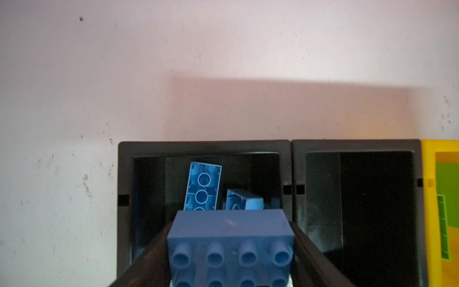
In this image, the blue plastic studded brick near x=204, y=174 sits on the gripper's left.
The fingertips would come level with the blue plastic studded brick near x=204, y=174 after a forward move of 0.07 m.
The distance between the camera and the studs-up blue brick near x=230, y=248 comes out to 0.07 m.
